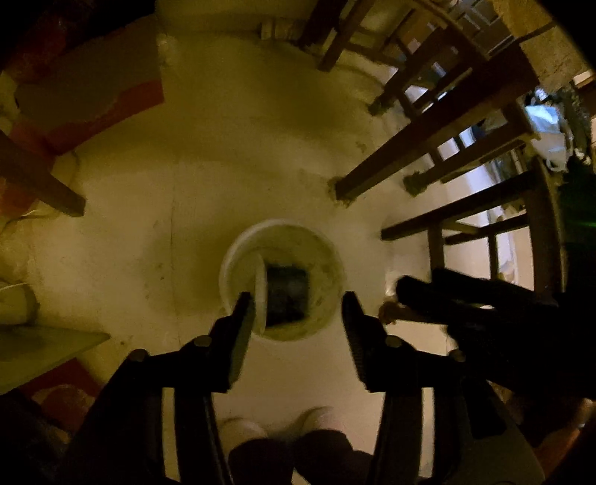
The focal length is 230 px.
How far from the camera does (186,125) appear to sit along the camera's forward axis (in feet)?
1.564

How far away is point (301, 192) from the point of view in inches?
21.27

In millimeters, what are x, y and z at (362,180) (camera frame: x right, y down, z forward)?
(138, -129, 465)

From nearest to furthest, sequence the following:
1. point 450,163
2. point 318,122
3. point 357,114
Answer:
point 450,163 < point 318,122 < point 357,114

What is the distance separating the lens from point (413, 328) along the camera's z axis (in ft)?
1.950

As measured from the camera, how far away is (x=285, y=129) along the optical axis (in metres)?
0.560

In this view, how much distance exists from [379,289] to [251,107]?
0.597 m

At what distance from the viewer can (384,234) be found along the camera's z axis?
23.04 inches

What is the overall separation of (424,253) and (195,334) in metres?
0.673

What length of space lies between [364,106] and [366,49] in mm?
219

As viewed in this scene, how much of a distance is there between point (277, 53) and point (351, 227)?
66.7cm

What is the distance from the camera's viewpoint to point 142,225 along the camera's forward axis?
41.1 cm

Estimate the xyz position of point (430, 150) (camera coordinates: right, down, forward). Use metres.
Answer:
(0.221, -0.150, 0.314)

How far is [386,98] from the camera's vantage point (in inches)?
23.93

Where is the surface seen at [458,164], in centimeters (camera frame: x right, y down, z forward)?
(42.1, -19.8, 46.6)

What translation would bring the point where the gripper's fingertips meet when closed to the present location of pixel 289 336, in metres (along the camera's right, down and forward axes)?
(-0.012, 0.105, 0.181)

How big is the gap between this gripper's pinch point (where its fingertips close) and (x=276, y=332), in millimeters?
219

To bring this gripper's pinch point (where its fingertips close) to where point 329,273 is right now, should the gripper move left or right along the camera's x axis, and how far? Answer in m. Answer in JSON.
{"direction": "right", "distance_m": 0.050}

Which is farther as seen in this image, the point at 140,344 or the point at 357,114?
the point at 357,114

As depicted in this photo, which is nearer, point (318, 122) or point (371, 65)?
point (318, 122)

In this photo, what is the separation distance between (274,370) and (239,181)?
16.98 inches

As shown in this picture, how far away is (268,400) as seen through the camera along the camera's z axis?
0.428 metres

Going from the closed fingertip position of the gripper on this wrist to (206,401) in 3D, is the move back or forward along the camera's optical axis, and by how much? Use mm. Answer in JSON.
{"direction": "back", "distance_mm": 80}

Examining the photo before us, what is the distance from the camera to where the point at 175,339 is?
0.395 m

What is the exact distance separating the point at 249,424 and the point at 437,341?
641mm

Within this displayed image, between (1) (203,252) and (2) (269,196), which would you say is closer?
(1) (203,252)

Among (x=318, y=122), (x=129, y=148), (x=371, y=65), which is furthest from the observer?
(x=371, y=65)
